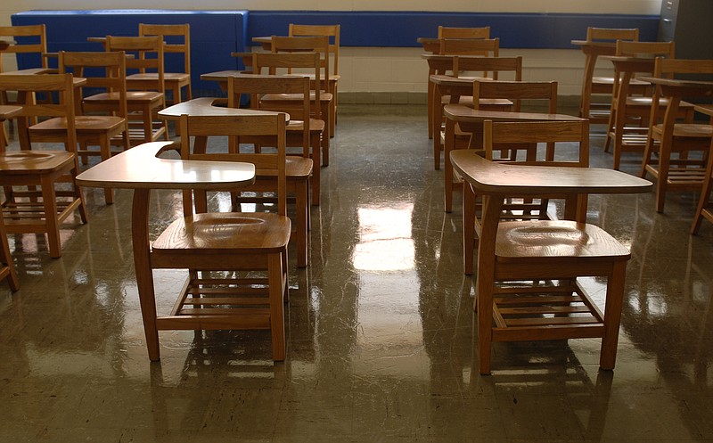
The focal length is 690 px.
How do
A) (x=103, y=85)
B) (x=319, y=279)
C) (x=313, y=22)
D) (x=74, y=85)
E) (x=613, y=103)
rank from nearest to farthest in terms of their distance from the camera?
(x=319, y=279)
(x=74, y=85)
(x=103, y=85)
(x=613, y=103)
(x=313, y=22)

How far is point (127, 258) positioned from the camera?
3.45m

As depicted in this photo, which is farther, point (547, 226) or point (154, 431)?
point (547, 226)

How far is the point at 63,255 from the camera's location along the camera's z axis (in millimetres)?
3496

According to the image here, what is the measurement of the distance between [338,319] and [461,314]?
51cm

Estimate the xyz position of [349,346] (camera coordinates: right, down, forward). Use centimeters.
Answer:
(-2, 46, 256)

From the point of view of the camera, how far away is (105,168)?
2248mm

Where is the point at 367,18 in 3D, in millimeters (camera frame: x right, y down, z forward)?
(130, -2376, 8094)

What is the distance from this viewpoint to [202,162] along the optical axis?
2.34 metres

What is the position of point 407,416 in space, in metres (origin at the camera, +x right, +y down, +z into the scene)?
(0.16, 0.60, 2.12)

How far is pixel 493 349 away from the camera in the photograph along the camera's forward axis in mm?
2543

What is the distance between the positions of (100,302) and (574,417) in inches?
76.7

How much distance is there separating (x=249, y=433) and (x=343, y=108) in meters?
6.50

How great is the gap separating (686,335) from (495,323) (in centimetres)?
73

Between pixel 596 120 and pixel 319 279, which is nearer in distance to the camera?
pixel 319 279

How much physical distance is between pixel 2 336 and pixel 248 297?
953mm

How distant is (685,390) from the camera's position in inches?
89.7

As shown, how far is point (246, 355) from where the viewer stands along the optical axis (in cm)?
249

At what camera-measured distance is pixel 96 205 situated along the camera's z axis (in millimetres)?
4359

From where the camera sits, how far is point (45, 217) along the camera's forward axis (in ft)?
11.2

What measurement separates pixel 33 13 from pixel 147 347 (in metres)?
6.19

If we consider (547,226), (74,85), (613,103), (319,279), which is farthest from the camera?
(613,103)
